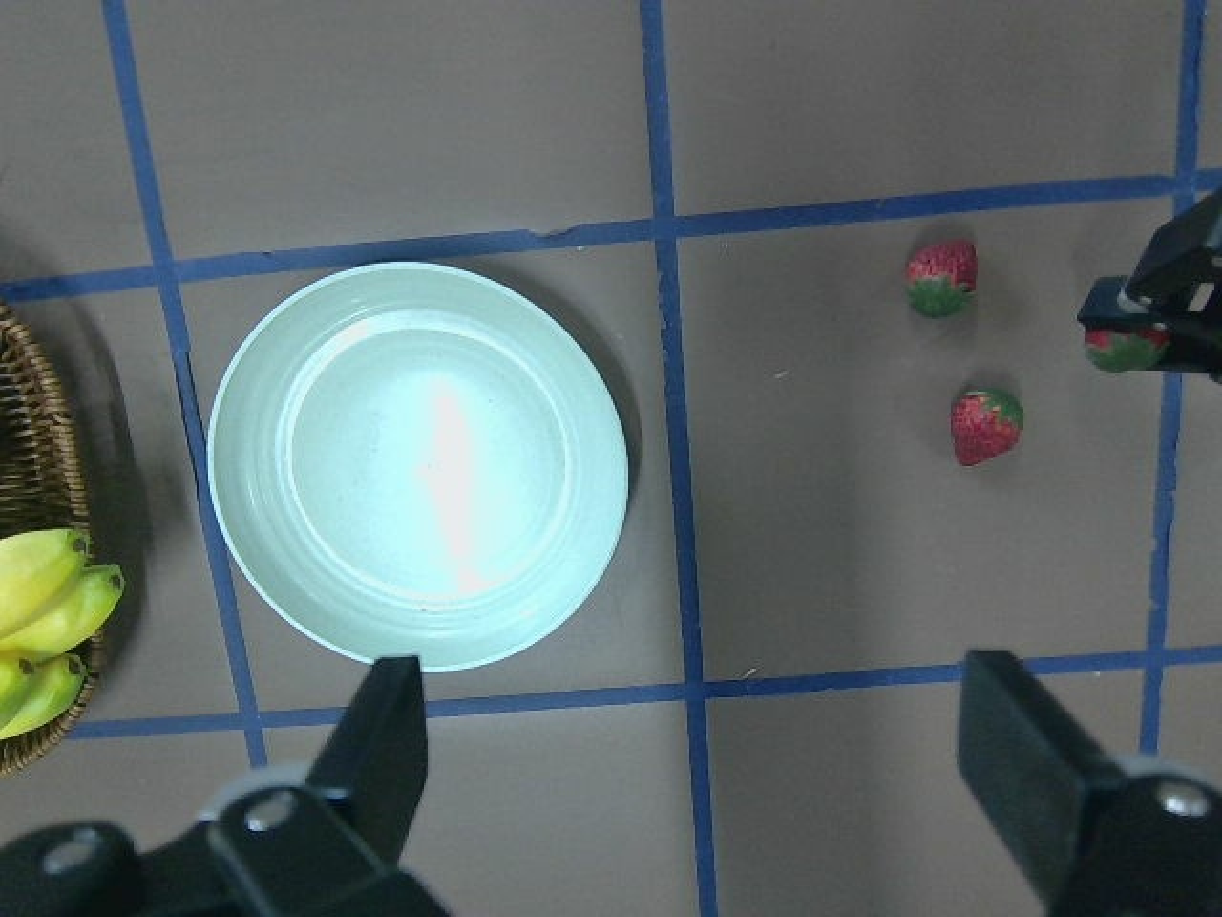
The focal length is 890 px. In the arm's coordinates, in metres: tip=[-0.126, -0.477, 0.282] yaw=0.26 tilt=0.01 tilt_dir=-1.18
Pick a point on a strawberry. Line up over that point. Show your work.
Strawberry: at (940, 268)
Where the gripper would land: (662, 412)
Gap right in the picture ≈ 0.121 m
Gap up in the picture ≈ 0.067 m
Picture right, in the arm's axes = (cos(yaw), sin(yaw)) = (cos(0.26), sin(0.26)) = (0.966, 0.257)
Picture up, in the arm's axes = (-sin(yaw), cos(yaw)) = (-0.257, 0.966)
Move = gap right × picture right + gap up × picture up = 0.121 × (0.966, 0.257) + 0.067 × (-0.257, 0.966) = (0.100, 0.096) m
New position = tip + move = (-0.126, -0.477) + (0.100, 0.096) = (-0.026, -0.381) m
Distance to move = √(0.100² + 0.096²) = 0.139 m
Already lined up (within 0.02 m)? 0.139 ≥ 0.02, so no
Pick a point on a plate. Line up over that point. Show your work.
Plate: at (417, 457)
Where the gripper would land: (662, 412)
Gap right in the picture ≈ -0.120 m
Gap up in the picture ≈ -0.020 m
Picture right, in the arm's axes = (cos(yaw), sin(yaw)) = (cos(0.26), sin(0.26)) = (0.966, 0.257)
Picture up, in the arm's axes = (-sin(yaw), cos(yaw)) = (-0.257, 0.966)
Move = gap right × picture right + gap up × picture up = -0.120 × (0.966, 0.257) + (-0.020) × (-0.257, 0.966) = (-0.111, -0.050) m
New position = tip + move = (-0.126, -0.477) + (-0.111, -0.050) = (-0.237, -0.527) m
Distance to move = √((-0.111)² + (-0.050)²) = 0.122 m
Already lined up (within 0.02 m)? 0.122 ≥ 0.02, so no
